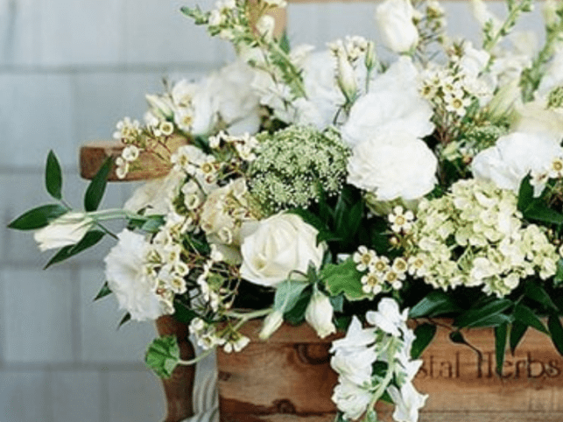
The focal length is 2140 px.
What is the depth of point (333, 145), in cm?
177.4
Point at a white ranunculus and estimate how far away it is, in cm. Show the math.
Pixel: (387, 116)
Edge pixels: (342, 124), (432, 109)
Apparent size = √((432 − 342)² + (124 − 109)²) = 91 px
True size ≈ 7.6 cm
Depth = focal length × true size ÷ apparent size = 2140 × 7.6 ÷ 91 = 178.7 cm
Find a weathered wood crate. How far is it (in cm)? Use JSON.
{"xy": [476, 378], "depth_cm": 176.7}
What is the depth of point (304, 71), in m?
1.955
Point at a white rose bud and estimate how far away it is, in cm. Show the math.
Pixel: (280, 250)
Edge pixels: (239, 268), (316, 233)
Apparent size = √((316 − 239)² + (268 − 233)²) = 85 px
True size ≈ 6.7 cm
Depth = focal length × true size ÷ apparent size = 2140 × 6.7 ÷ 85 = 168.7 cm
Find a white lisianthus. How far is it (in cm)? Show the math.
Pixel: (132, 277)
Edge pixels: (121, 231), (144, 320)
Apparent size = √((144 − 121)² + (320 − 231)²) = 92 px
True size ≈ 7.7 cm
Depth = focal length × true size ÷ apparent size = 2140 × 7.7 ÷ 92 = 179.1 cm
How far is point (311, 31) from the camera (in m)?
2.463
